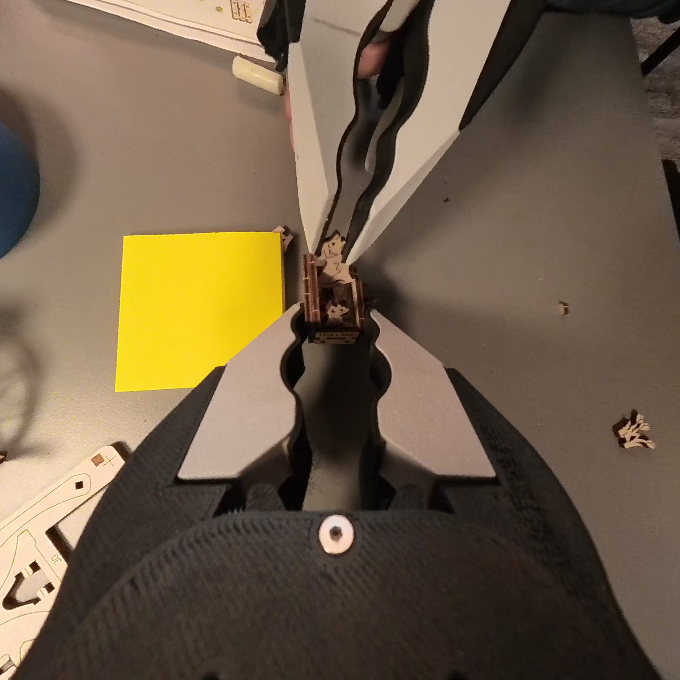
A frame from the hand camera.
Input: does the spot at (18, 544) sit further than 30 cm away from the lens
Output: No.
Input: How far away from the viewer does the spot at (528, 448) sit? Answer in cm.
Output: 6.9 cm.
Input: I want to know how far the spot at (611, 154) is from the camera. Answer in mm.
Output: 191 mm.
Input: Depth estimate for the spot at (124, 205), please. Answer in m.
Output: 0.151 m.
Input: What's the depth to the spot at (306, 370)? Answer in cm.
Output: 14.9 cm.
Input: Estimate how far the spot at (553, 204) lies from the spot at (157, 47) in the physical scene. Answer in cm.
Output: 25.7 cm.
